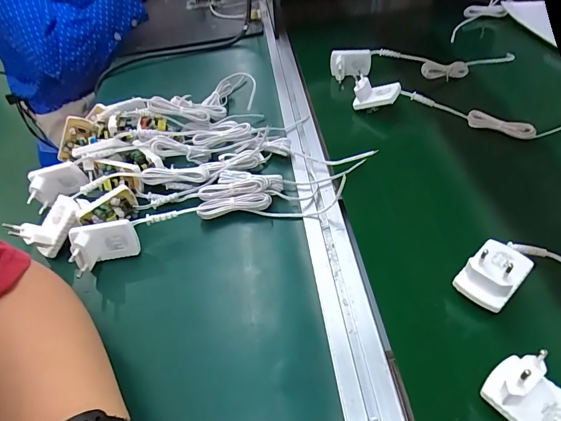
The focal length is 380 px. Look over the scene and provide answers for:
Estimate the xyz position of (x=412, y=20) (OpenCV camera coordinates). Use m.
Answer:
(0.368, -0.530, 1.051)

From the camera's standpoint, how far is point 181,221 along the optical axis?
0.388 meters

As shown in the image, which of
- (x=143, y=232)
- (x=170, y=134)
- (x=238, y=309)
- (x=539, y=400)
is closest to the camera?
(x=539, y=400)

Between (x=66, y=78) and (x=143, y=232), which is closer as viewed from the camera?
(x=143, y=232)

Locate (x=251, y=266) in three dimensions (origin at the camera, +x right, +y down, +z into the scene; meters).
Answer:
(-0.027, 0.052, 0.356)

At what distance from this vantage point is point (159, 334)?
1.044 ft

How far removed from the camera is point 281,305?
326 mm

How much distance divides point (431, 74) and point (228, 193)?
14.48 inches

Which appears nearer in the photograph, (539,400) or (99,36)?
(539,400)

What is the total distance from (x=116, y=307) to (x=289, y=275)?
0.158m

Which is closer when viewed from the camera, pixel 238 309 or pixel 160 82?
pixel 238 309

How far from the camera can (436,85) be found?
0.562 m

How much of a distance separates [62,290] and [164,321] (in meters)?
0.084

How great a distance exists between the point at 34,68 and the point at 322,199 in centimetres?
75.7

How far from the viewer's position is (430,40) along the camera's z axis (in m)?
0.994

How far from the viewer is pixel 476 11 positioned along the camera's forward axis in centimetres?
71.6

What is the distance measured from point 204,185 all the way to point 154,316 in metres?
0.153

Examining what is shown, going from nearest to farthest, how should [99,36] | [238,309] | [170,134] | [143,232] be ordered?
[238,309]
[143,232]
[170,134]
[99,36]

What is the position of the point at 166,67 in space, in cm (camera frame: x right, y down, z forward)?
(-22.0, -27.7, 73.2)

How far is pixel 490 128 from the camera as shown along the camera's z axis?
18.63 inches

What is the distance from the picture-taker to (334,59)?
1.911 feet

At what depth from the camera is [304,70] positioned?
3.318ft

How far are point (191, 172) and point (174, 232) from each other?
2.80 inches
